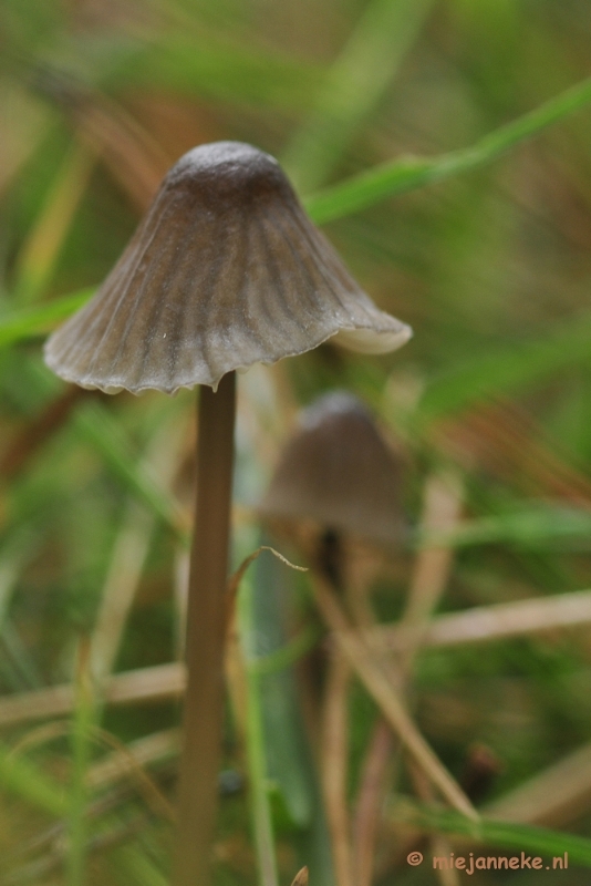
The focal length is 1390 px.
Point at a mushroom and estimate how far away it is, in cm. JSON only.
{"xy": [339, 473], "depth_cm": 11.1}
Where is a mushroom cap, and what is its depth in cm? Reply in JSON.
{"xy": [218, 285], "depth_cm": 7.7}
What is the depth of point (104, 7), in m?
0.164
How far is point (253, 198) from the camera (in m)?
0.079
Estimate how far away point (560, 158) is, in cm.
15.9
